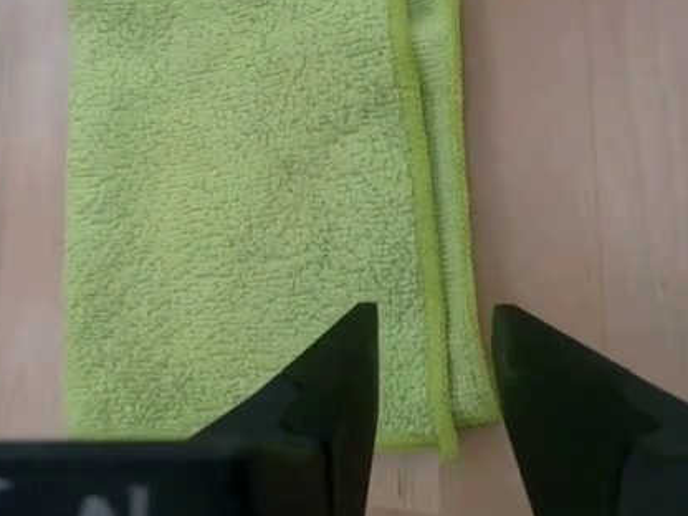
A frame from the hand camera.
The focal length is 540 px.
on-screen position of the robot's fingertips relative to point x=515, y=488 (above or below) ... above
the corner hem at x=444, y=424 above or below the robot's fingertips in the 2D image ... below
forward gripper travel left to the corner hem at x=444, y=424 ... 3.1 centimetres
